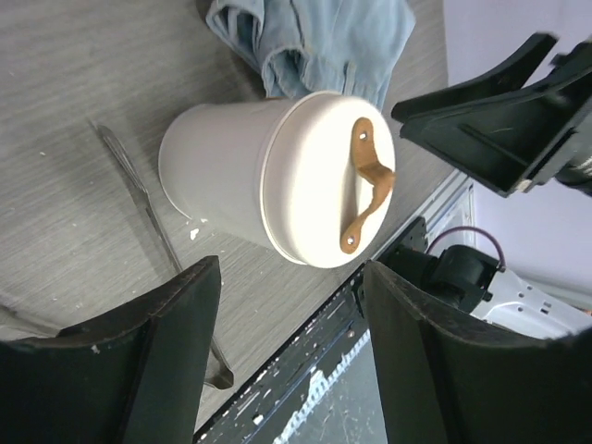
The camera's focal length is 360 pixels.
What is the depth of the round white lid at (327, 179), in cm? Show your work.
Actual size ≈ 9.8 cm
Opposite edges: (309, 264), (345, 97)
Apparent size = sqrt((345 - 309)^2 + (264 - 97)^2) = 171 px
Depth = focal length * actual size / apparent size = 360 * 9.8 / 171 = 20.6 cm
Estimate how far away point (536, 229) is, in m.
0.713
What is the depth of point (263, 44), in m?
0.294
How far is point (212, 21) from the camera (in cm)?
29.8
